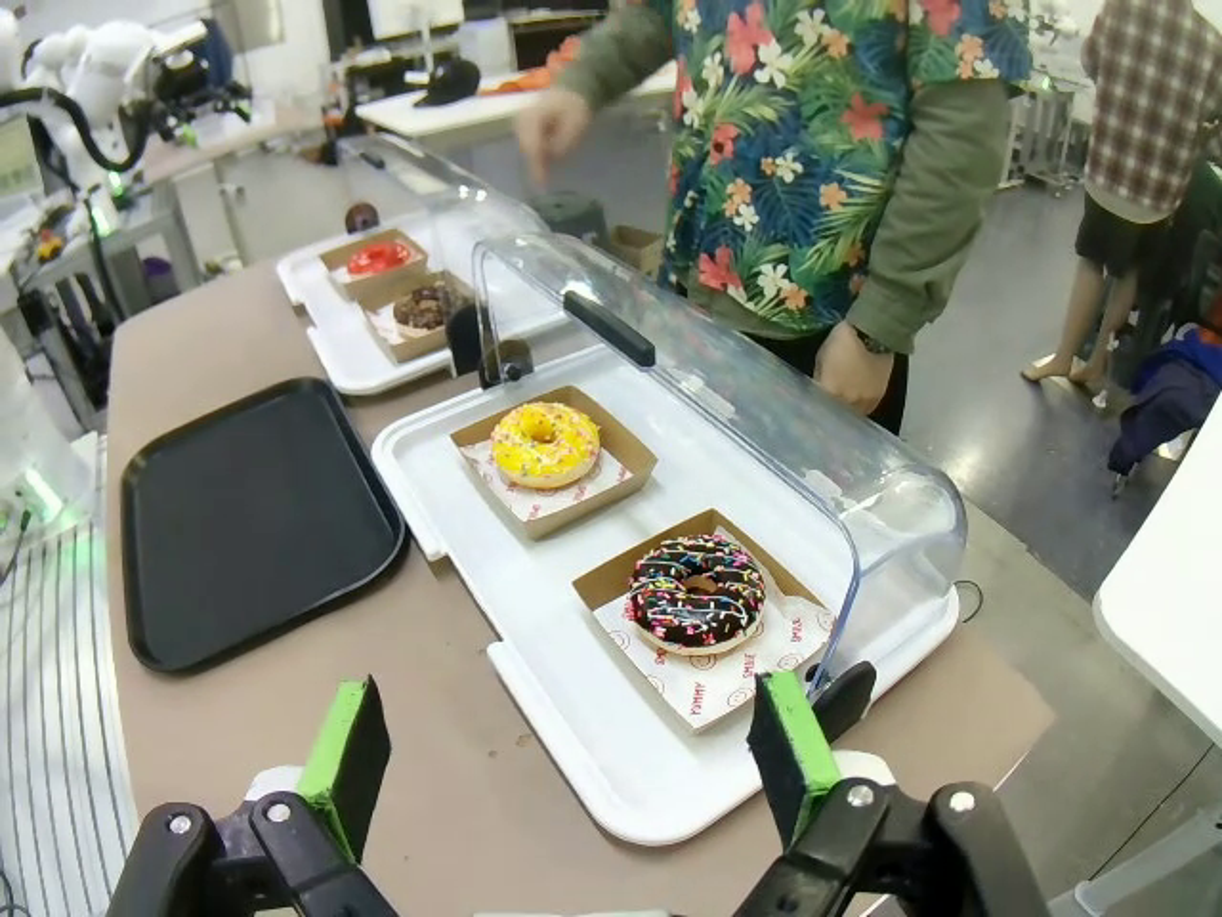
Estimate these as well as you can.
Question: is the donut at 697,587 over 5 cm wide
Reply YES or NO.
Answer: YES.

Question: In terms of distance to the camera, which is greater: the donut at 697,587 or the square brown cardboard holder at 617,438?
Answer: The square brown cardboard holder.

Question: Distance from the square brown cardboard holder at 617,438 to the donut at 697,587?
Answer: Approx. 19 cm.

